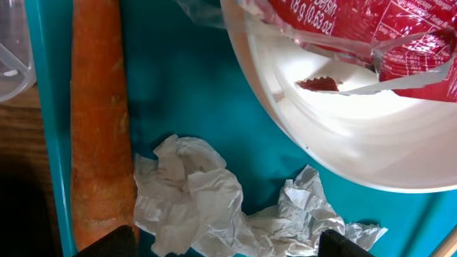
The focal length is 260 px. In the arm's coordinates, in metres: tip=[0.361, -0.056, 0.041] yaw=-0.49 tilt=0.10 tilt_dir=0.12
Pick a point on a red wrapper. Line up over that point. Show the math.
Red wrapper: pixel (373, 32)
Spot straight below the gripper: (221, 197)
Offset right in the picture: about 0.049 m
Offset up in the picture: about 0.069 m
Picture right, in the arm's axes = (cos(yaw), sin(yaw)) = (cos(-0.49), sin(-0.49)) = (0.882, -0.471)
Picture up, in the arm's axes = (-sin(yaw), cos(yaw)) = (0.471, 0.882)
Move = offset right * picture right + offset up * picture up = 0.049 * (0.882, -0.471) + 0.069 * (0.471, 0.882) = (0.076, 0.038) m
New position = tip + move = (0.361, -0.056) + (0.076, 0.038) = (0.437, -0.018) m
Length of the move = sqrt(0.076^2 + 0.038^2) = 0.085 m
Lined up before moving (within 0.02 m)? 0.085 >= 0.02, so no
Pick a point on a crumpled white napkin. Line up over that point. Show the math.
Crumpled white napkin: pixel (211, 212)
Spot straight below the gripper: (221, 197)
Offset right in the picture: about -0.004 m
Offset up in the picture: about -0.005 m
Picture right, in the arm's axes = (cos(yaw), sin(yaw)) = (cos(-0.49), sin(-0.49)) = (0.882, -0.471)
Picture up, in the arm's axes = (-sin(yaw), cos(yaw)) = (0.471, 0.882)
Move = offset right * picture right + offset up * picture up = -0.004 * (0.882, -0.471) + (-0.005) * (0.471, 0.882) = (-0.006, -0.003) m
New position = tip + move = (0.361, -0.056) + (-0.006, -0.003) = (0.355, -0.059) m
Length of the move = sqrt((-0.006)^2 + (-0.003)^2) = 0.007 m
Lined up before moving (within 0.02 m)? 0.007 < 0.02, so yes
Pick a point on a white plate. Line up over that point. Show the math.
White plate: pixel (357, 129)
Spot straight below the gripper: (221, 197)
Offset right in the picture: about 0.065 m
Offset up in the picture: about 0.028 m
Picture right, in the arm's axes = (cos(yaw), sin(yaw)) = (cos(-0.49), sin(-0.49)) = (0.882, -0.471)
Picture up, in the arm's axes = (-sin(yaw), cos(yaw)) = (0.471, 0.882)
Move = offset right * picture right + offset up * picture up = 0.065 * (0.882, -0.471) + 0.028 * (0.471, 0.882) = (0.071, -0.006) m
New position = tip + move = (0.361, -0.056) + (0.071, -0.006) = (0.432, -0.062) m
Length of the move = sqrt(0.071^2 + (-0.006)^2) = 0.071 m
Lined up before moving (within 0.02 m)? 0.071 >= 0.02, so no
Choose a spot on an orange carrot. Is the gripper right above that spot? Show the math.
Orange carrot: pixel (98, 122)
Spot straight below the gripper: (221, 197)
Offset right in the picture: about -0.046 m
Offset up in the picture: about 0.038 m
Picture right, in the arm's axes = (cos(yaw), sin(yaw)) = (cos(-0.49), sin(-0.49)) = (0.882, -0.471)
Picture up, in the arm's axes = (-sin(yaw), cos(yaw)) = (0.471, 0.882)
Move = offset right * picture right + offset up * picture up = -0.046 * (0.882, -0.471) + 0.038 * (0.471, 0.882) = (-0.023, 0.055) m
New position = tip + move = (0.361, -0.056) + (-0.023, 0.055) = (0.338, -0.001) m
Length of the move = sqrt((-0.023)^2 + 0.055^2) = 0.060 m
Lined up (within 0.02 m)? 0.060 >= 0.02, so no
